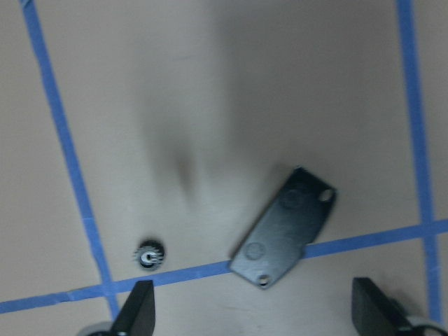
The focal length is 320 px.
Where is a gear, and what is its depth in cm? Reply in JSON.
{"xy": [150, 255], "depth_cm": 24.9}
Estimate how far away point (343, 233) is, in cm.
24.3
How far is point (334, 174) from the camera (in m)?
0.235
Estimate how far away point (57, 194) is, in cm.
24.4
